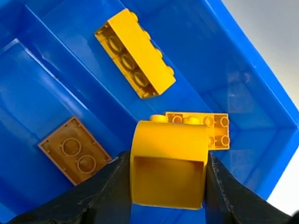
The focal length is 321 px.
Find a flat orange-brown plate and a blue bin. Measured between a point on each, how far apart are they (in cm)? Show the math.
Flat orange-brown plate: pixel (76, 155), depth ≈ 22.4 cm
Blue bin: pixel (247, 50), depth ≈ 22.0 cm
Difference in the image plane ≈ 13.9 cm
Depth difference = 22.4 - 22.0 = 0.4 cm
Distance = √(difference in the image plane² + depth difference²) = √(13.9² + 0.4²) = 13.9 cm
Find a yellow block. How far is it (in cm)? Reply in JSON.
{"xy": [169, 160], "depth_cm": 13.6}
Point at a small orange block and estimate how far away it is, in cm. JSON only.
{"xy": [200, 128], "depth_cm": 14.2}
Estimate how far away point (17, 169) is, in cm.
21.2
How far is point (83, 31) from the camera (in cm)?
24.2
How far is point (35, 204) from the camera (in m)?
0.22
